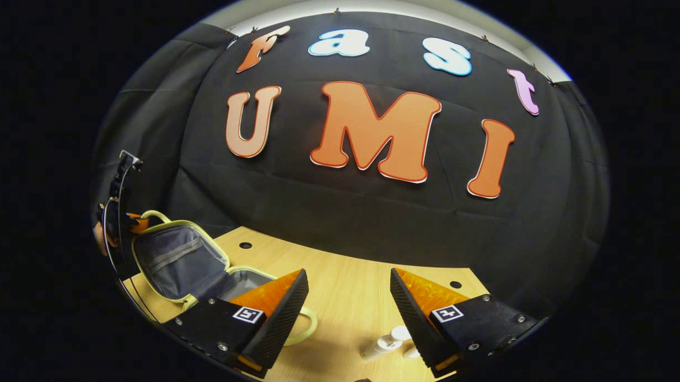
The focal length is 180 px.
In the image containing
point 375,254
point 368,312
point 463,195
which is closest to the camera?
point 368,312

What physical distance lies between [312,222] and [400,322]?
47.6 centimetres

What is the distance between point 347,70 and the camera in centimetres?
45.1

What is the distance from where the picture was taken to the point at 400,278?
4.72 inches

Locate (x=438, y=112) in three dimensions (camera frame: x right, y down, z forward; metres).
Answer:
(0.292, -0.270, 0.418)

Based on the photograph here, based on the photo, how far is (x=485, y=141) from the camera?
1.318 feet

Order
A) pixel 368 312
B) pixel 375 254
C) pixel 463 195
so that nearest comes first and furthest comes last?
pixel 368 312 < pixel 463 195 < pixel 375 254

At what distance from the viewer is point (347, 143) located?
1.679 ft

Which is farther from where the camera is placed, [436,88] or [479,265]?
[479,265]

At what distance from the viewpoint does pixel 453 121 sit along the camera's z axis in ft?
1.365

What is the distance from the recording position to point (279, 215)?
0.642 metres

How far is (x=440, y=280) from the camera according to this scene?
50.7 centimetres

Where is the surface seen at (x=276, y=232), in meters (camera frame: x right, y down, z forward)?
(-0.263, 0.190, 0.676)

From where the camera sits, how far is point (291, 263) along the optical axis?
547 millimetres

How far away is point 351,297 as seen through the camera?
425mm

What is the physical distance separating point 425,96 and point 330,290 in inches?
28.35

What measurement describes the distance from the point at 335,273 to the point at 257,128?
2.108 feet

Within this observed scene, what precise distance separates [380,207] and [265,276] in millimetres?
414

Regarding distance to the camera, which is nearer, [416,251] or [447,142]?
[447,142]

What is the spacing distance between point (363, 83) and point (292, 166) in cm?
38.8

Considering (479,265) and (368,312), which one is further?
(479,265)

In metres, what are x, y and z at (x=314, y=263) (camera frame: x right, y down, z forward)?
(-0.092, 0.291, 0.571)

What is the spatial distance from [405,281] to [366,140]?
1.498 ft
